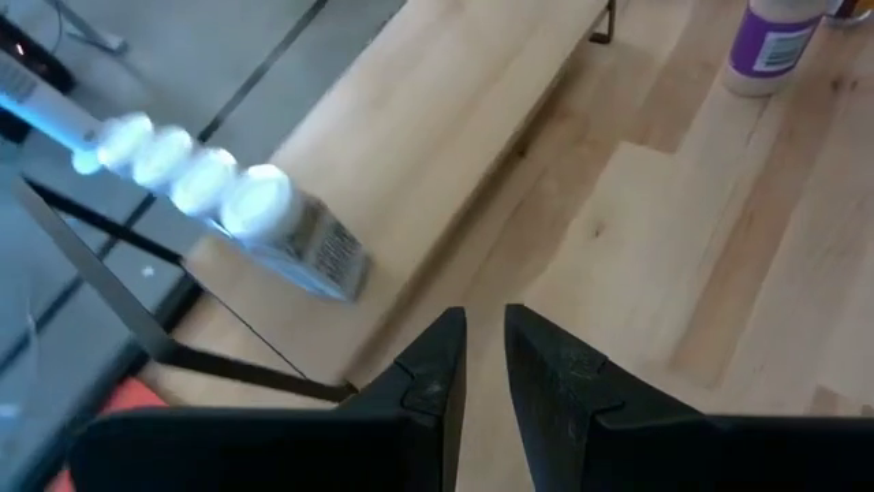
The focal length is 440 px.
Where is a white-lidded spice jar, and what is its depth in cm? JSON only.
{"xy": [280, 223], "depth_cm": 23.5}
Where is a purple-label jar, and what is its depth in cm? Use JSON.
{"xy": [769, 47], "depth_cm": 31.5}
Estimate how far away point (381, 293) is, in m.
0.32
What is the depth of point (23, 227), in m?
1.93
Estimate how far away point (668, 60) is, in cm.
38.9
